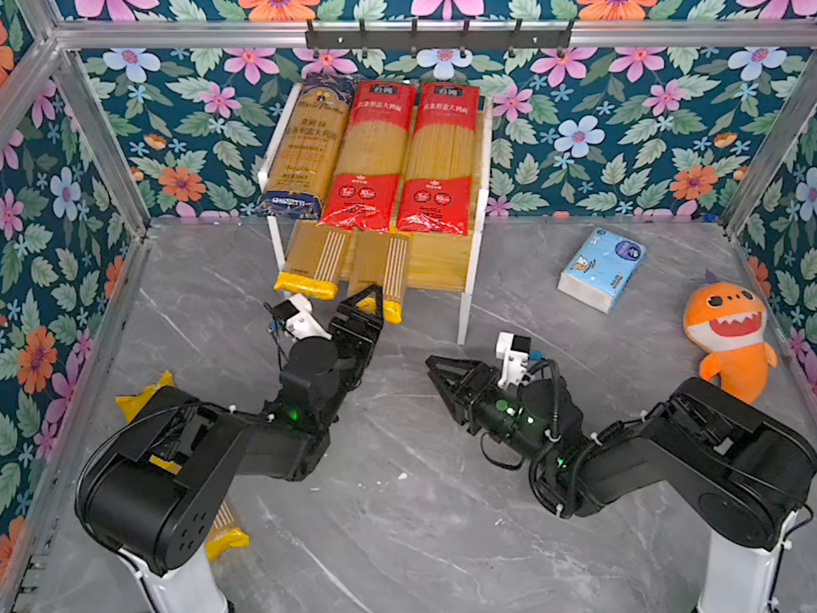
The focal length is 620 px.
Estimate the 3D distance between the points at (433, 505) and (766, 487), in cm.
50.2
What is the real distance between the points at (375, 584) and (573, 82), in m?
0.827
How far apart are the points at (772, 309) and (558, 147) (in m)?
0.497
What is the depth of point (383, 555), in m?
0.847
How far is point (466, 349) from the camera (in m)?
1.050
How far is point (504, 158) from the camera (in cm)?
115.8
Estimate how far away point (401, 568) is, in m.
0.834
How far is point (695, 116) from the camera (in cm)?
108.6
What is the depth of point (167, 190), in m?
1.221
